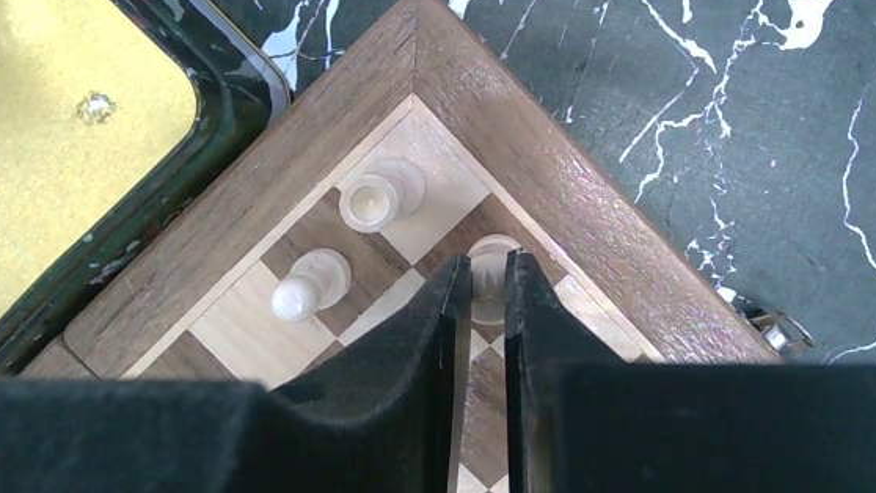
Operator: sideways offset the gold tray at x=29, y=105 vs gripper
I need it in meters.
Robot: left: 0.141
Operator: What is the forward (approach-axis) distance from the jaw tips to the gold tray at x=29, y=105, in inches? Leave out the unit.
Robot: 2.8
